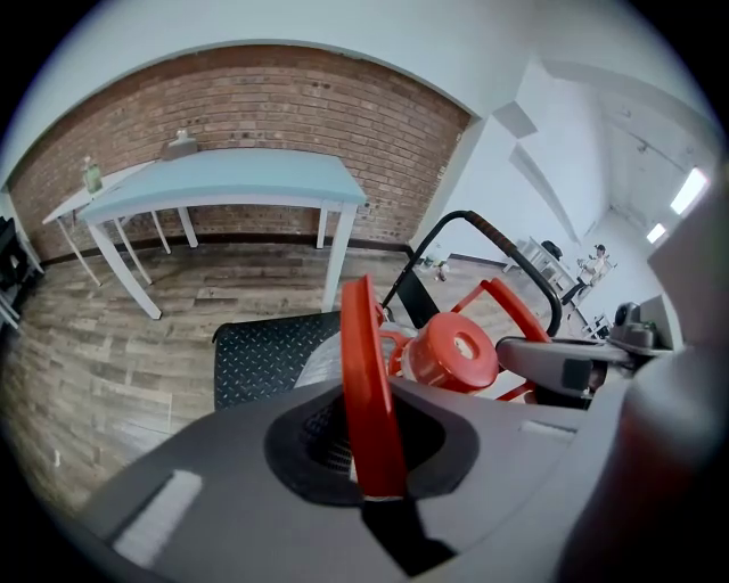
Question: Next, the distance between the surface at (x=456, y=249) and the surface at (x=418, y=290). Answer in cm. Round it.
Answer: Close to 171cm.

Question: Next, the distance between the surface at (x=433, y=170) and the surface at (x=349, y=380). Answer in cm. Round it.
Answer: Close to 164cm.

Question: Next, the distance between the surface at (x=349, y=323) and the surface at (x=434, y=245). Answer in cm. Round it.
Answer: Close to 163cm.

